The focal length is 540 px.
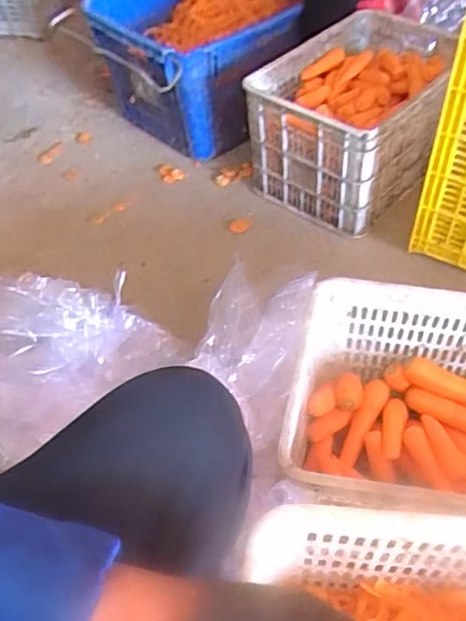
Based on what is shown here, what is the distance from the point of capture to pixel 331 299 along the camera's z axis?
0.85 meters

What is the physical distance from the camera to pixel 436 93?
126.5cm

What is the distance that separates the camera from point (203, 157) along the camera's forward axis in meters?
1.61

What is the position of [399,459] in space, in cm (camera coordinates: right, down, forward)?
(27.0, 24.2, 82.7)

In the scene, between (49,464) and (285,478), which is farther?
(285,478)

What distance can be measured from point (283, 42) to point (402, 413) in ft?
3.22

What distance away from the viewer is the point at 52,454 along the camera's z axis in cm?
45.6

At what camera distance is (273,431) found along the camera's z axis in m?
0.75

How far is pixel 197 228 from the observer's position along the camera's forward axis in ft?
4.35

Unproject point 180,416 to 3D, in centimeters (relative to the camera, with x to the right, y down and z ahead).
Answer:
(-4.6, 9.6, 48.0)

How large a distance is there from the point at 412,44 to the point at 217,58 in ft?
1.83

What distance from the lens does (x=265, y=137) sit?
4.421 ft

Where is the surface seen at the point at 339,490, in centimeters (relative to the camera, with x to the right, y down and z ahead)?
(12.4, 21.1, 59.9)

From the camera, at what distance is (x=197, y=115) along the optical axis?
55.86 inches

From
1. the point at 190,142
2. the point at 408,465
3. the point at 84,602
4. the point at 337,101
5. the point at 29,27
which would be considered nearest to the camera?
the point at 84,602

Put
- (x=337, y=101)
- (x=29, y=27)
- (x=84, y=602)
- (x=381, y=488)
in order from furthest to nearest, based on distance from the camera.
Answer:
1. (x=29, y=27)
2. (x=337, y=101)
3. (x=381, y=488)
4. (x=84, y=602)

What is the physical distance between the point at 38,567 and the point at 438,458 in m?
0.67

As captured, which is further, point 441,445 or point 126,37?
point 126,37

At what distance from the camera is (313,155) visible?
126.9 centimetres

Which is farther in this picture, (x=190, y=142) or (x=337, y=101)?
(x=190, y=142)

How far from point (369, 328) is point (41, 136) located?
1.22 m

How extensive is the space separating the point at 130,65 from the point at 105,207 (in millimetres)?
327

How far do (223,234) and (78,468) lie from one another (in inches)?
36.42
